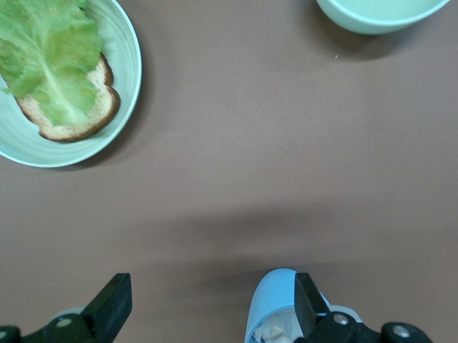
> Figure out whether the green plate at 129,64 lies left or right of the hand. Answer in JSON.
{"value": "left"}
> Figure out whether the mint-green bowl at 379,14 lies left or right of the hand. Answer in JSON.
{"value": "right"}
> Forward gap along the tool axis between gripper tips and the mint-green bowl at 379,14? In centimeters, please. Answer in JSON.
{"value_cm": 11.8}
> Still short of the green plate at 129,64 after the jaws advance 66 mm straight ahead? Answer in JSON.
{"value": true}
